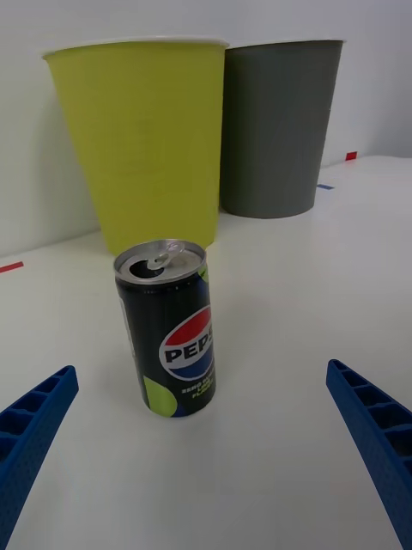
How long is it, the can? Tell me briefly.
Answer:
11.3 centimetres, roughly.
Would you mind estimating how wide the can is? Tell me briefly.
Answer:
Looks like 5.0 centimetres.
